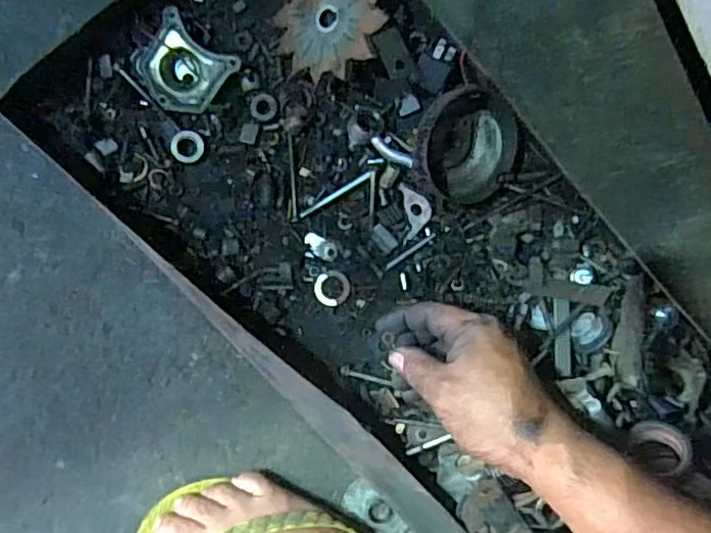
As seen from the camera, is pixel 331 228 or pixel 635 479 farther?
pixel 331 228

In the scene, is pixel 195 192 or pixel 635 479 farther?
pixel 195 192

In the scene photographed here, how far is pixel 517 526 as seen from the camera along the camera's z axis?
0.494 meters

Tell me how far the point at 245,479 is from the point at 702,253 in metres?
0.453

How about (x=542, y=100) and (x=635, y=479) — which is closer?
(x=635, y=479)

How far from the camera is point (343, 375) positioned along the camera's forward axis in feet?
1.799

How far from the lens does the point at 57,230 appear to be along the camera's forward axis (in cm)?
55.3

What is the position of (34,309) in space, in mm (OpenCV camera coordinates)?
(-279, 38, 550)

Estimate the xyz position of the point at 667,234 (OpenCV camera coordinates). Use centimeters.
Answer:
(28.3, -3.0, 59.3)

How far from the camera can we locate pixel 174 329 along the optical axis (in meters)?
0.556

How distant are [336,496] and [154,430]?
0.168 m

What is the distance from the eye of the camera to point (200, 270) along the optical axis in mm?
537

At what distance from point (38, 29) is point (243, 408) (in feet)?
1.247

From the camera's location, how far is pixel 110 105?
1.725ft

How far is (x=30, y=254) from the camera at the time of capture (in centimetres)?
55.1

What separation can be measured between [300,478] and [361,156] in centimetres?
28.3

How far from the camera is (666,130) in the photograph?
583 millimetres

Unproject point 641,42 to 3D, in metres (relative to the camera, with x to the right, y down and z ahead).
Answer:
(0.255, -0.201, 0.577)

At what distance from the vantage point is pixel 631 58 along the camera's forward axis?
1.889 ft

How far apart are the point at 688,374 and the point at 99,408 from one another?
19.61 inches

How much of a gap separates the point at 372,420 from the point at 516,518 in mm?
135

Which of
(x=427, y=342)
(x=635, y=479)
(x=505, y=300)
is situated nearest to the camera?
(x=635, y=479)

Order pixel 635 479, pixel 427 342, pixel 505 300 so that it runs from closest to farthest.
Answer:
pixel 635 479 < pixel 427 342 < pixel 505 300
